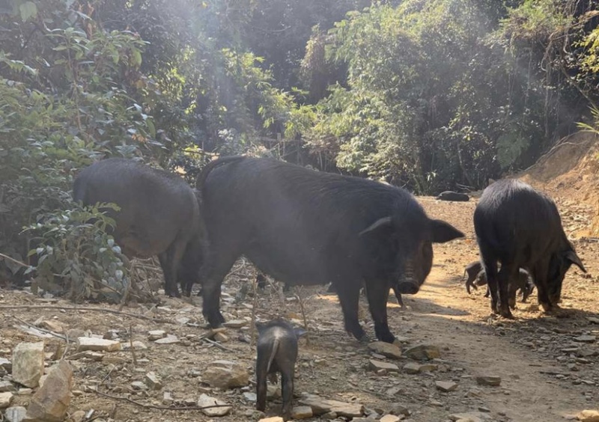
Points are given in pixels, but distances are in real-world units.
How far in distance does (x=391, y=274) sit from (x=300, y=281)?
80cm

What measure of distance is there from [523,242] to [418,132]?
49.8 ft

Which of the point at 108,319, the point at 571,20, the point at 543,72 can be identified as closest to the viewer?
the point at 108,319

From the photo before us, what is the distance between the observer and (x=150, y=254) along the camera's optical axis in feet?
24.7

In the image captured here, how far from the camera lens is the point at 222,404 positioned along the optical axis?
373 cm

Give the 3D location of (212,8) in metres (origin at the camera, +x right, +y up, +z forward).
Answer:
(-1.58, 3.67, 13.30)

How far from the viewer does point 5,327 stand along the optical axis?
455 centimetres

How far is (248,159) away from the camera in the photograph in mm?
6203

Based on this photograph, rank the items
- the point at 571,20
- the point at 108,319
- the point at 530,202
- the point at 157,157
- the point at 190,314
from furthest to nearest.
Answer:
the point at 571,20
the point at 157,157
the point at 530,202
the point at 190,314
the point at 108,319

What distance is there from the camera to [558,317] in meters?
7.30

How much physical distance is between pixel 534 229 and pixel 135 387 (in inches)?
191

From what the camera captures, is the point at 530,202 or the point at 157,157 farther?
the point at 157,157

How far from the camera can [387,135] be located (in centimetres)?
2275

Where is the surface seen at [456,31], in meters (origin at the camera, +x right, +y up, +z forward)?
(4.42, 5.07, 20.66)

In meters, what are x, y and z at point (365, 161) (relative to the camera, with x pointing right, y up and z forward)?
(2.15, 1.59, 23.83)

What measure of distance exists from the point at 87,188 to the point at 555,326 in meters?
4.61

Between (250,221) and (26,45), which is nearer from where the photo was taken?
(250,221)

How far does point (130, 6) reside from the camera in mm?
11586

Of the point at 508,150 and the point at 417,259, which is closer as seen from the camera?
the point at 417,259

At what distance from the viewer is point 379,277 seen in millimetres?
5641

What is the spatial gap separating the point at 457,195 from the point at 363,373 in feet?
43.4

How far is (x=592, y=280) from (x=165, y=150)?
5820mm

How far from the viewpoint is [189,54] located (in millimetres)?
12781
